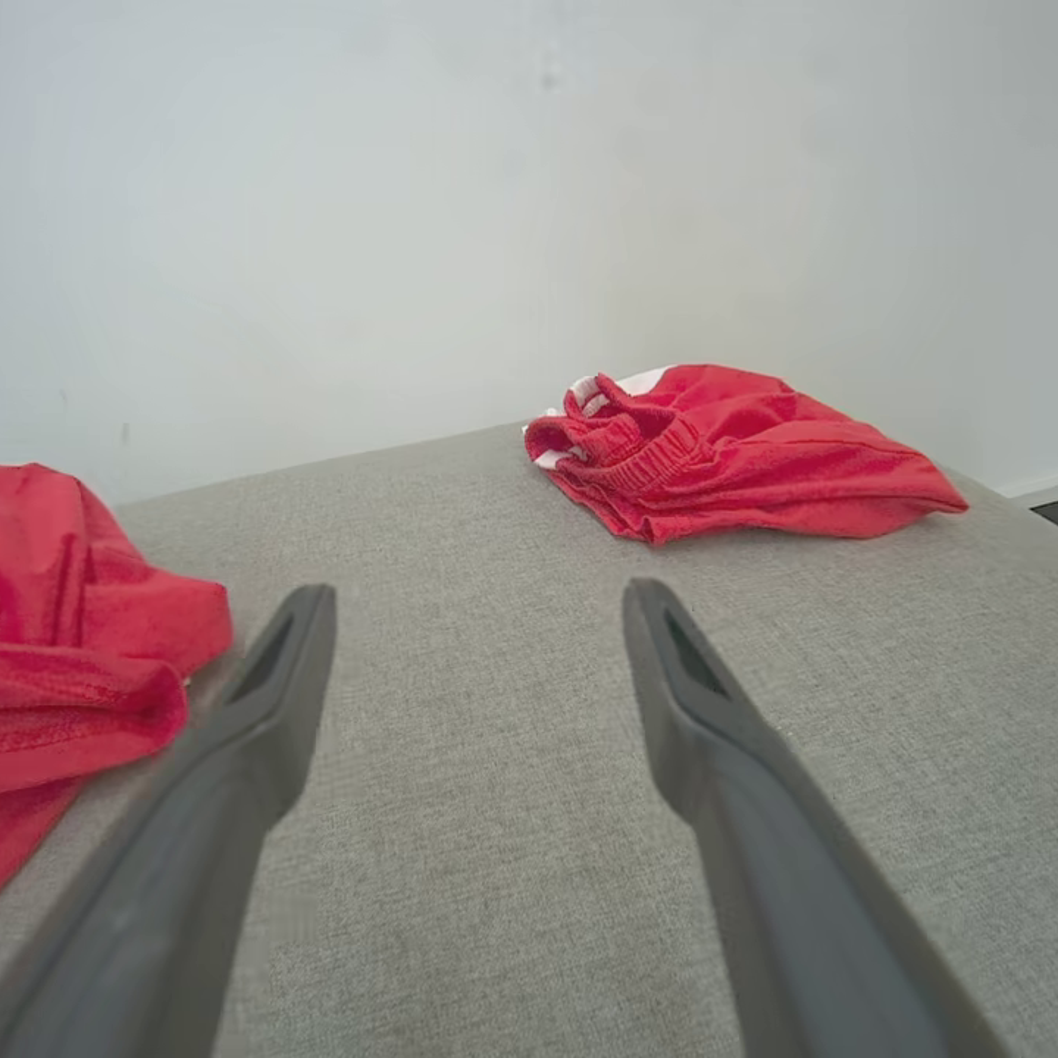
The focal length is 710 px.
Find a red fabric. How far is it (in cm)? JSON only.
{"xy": [716, 453], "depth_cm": 31.5}
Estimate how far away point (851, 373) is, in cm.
70.1
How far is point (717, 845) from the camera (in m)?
0.08
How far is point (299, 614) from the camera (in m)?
0.10
